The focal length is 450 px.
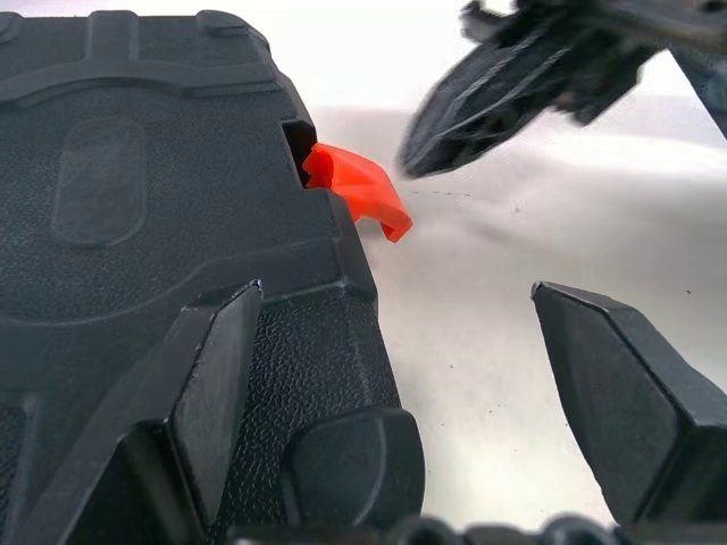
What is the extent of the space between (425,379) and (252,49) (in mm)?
152

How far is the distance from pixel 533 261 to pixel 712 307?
0.254 feet

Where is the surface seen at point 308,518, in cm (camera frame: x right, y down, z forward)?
(-1.0, 4.6, 8.4)

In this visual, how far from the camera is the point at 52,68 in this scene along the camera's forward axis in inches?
6.43

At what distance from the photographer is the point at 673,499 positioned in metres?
0.06

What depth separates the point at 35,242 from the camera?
11.6cm

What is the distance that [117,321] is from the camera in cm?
10.3

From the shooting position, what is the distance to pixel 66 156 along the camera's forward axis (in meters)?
0.14

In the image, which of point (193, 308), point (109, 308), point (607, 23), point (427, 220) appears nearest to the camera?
point (193, 308)

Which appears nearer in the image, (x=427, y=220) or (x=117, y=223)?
(x=117, y=223)

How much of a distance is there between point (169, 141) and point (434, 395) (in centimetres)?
12.2

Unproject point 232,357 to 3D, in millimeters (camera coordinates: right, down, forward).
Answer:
(-25, 16, 85)

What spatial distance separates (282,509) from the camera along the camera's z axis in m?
0.09

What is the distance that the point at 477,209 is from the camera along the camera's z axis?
213mm

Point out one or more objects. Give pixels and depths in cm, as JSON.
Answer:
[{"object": "orange latch", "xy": [358, 193], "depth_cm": 15.5}]

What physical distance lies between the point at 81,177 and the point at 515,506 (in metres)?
0.16

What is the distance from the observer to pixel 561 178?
0.771 ft

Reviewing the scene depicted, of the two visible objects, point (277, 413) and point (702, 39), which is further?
point (702, 39)
